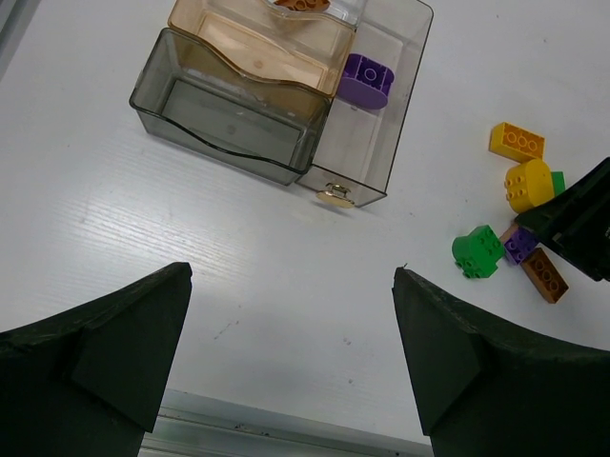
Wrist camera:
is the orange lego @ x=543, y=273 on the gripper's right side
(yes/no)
yes
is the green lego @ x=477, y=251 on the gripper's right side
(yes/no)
yes
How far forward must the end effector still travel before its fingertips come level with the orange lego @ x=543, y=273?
17.2 centimetres
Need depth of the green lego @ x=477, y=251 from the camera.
41.1 centimetres
